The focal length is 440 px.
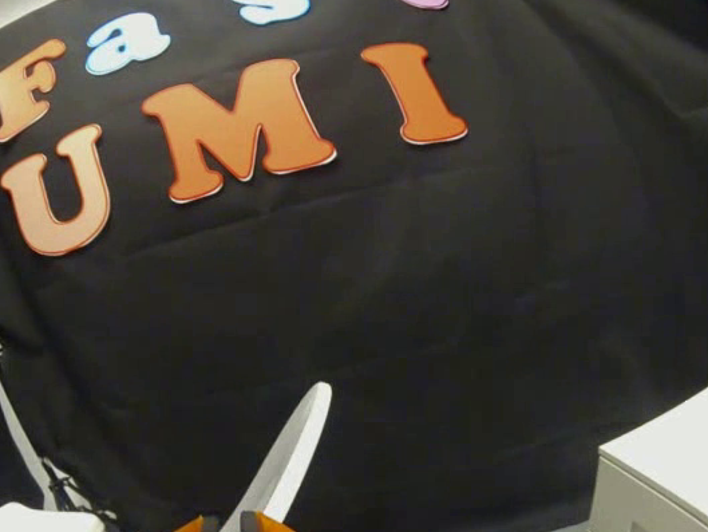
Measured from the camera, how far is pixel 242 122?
37.49 inches

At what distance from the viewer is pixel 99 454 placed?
3.472 ft

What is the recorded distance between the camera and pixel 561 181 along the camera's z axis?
1.00 m

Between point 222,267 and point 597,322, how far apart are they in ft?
3.14

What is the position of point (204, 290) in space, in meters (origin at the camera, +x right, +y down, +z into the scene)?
(-0.343, 0.059, 0.970)

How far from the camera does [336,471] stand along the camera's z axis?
1.01m

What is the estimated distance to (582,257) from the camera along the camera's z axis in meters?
1.01

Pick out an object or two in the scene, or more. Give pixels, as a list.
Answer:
- raised toilet lid (291, 452)

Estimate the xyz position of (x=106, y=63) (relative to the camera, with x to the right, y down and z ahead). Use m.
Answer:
(-0.596, -0.673, 0.943)

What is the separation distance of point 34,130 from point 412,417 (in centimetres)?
132.9

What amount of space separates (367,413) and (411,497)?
0.33 metres

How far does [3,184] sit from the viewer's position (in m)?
0.93

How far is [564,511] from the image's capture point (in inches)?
40.92

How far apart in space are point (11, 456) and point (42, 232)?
0.76 metres

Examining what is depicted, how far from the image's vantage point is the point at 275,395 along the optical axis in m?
0.99
